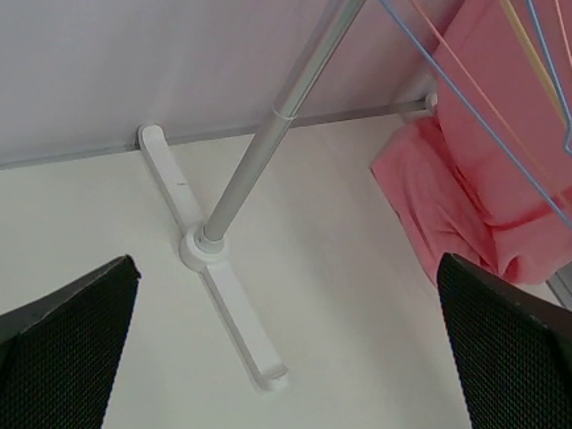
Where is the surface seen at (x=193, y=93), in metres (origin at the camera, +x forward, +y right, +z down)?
(0.665, -0.119, -0.157)

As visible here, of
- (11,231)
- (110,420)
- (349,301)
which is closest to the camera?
(110,420)

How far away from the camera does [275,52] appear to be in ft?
2.182

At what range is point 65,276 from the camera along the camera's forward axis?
566mm

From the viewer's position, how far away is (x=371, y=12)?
681 millimetres

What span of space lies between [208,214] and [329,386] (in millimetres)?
257

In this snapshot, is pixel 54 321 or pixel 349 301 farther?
pixel 349 301

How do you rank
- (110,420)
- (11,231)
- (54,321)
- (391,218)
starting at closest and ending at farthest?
(54,321) < (110,420) < (11,231) < (391,218)

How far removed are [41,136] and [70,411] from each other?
576mm

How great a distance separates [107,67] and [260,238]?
275 millimetres

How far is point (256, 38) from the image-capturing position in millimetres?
631

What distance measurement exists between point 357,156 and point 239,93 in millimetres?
219

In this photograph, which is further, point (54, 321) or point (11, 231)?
point (11, 231)

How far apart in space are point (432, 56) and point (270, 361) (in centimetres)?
55.0

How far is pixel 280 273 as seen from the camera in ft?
2.149

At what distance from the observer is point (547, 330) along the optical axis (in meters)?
0.089

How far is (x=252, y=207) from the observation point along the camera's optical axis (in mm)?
696

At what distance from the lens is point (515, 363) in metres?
0.100

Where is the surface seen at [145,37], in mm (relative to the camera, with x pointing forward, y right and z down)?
(553, -151, -191)

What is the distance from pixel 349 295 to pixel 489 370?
564 millimetres

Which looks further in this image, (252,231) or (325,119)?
(325,119)

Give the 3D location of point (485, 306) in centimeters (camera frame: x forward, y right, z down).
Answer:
(11.5, 4.5, 2.1)

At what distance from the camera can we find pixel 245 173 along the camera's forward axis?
50.5 cm
